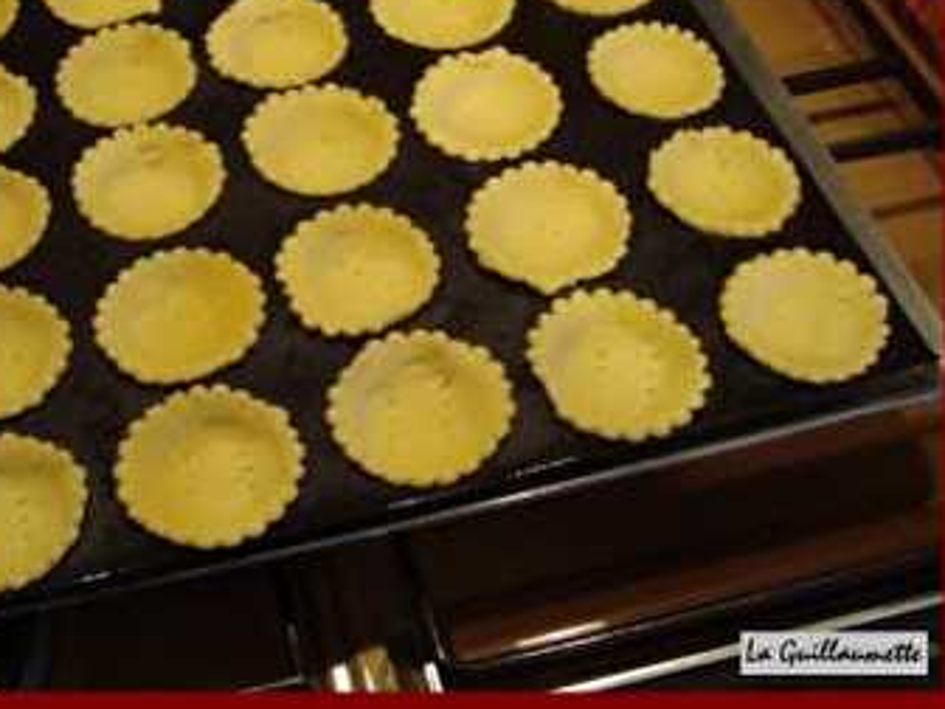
Exceeds 100mm in width: the mini tartlet shell at (209, 468)?
Nope
What's the distance from my viewpoint to the mini tartlet shell at (209, 468)? I need it in mm. No need to be exact.
It's 576mm away.
Give the depth of the black baking tray at (257, 240) relative to the camera. I need it in mm. No need to be exact.
Close to 622mm.
